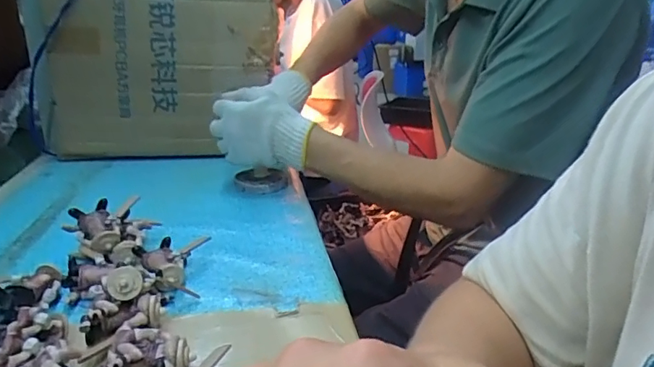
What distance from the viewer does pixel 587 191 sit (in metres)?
0.259

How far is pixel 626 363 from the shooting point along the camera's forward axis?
0.771 feet

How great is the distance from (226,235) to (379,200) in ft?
0.619

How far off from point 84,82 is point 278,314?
1.942 ft

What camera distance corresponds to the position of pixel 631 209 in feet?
0.767

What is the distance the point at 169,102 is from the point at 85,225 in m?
0.375

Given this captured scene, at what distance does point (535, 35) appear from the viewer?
496mm

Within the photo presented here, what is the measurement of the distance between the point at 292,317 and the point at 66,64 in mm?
614

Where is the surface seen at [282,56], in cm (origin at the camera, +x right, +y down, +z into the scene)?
(-12.5, -35.6, 142.3)

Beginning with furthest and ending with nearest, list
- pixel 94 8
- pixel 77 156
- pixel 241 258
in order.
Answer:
1. pixel 77 156
2. pixel 94 8
3. pixel 241 258

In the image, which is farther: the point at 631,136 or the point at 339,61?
the point at 339,61

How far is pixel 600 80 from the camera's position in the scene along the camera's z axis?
52.8cm

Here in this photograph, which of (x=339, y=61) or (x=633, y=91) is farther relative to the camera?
(x=339, y=61)

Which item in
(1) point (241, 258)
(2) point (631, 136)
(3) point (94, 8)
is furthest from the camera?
(3) point (94, 8)

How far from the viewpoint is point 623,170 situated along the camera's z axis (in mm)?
239

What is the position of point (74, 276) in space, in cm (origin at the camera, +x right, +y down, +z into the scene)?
(-24.0, 8.8, 48.2)

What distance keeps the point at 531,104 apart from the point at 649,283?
32.5cm

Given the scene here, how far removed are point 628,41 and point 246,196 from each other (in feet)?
1.629

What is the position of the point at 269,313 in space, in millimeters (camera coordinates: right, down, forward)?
(-51, 115, 451)

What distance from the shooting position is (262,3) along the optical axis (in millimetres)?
816

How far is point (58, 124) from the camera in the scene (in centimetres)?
83.5

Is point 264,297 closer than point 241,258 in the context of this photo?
Yes

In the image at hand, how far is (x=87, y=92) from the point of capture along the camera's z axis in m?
0.842
